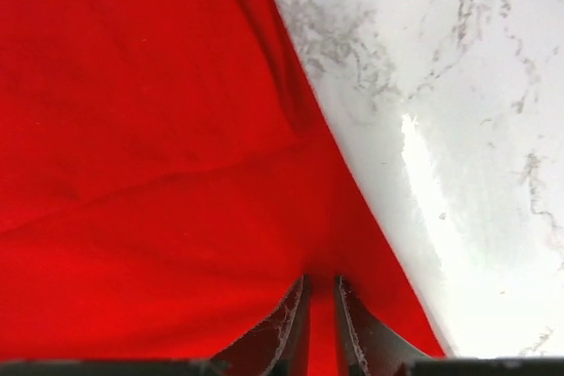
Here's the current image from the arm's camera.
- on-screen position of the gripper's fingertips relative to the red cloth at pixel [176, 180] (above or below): below
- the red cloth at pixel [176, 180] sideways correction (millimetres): 50 to the left
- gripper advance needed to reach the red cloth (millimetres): 24
